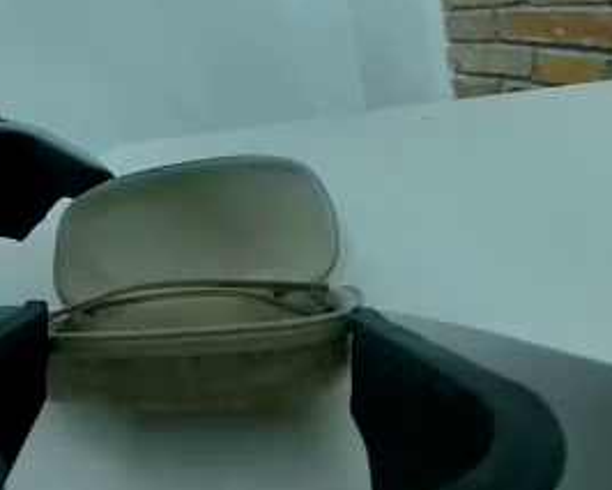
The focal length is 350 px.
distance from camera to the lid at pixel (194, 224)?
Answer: It's 18.5 cm away.
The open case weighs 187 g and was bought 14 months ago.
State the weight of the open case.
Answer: 187 g
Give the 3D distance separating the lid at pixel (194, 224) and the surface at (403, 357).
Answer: Looks like 13.9 cm.
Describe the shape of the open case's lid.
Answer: A rounded rectangle
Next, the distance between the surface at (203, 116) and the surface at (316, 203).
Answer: It's about 52.6 cm.
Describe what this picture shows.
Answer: An open beige case with a pair of glasses inside sits on a white surface between dark gripper jaws, with part of a brick wall in the background.
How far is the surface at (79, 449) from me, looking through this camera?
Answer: The depth is 13.0 cm.
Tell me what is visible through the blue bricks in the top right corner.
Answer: The bricks are brownish-orange, and nothing shows through them.
